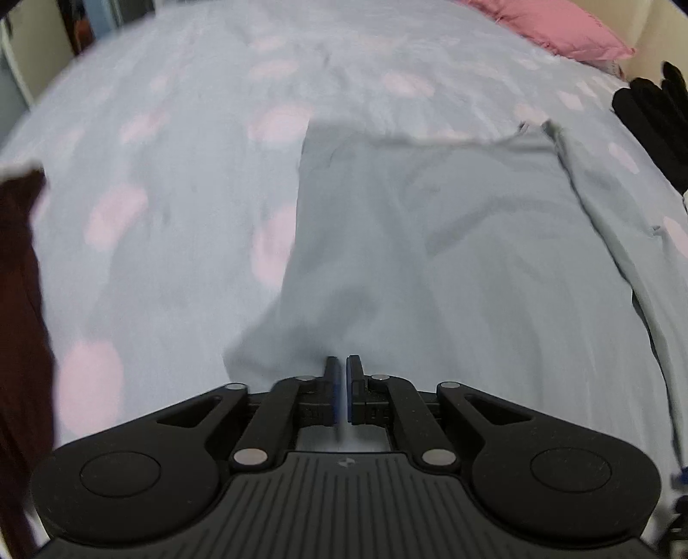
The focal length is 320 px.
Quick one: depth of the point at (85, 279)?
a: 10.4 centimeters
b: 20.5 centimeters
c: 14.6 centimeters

b

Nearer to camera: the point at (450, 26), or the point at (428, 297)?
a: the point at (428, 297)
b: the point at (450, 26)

a

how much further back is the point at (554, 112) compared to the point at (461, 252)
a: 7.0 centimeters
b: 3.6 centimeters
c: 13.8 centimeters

c

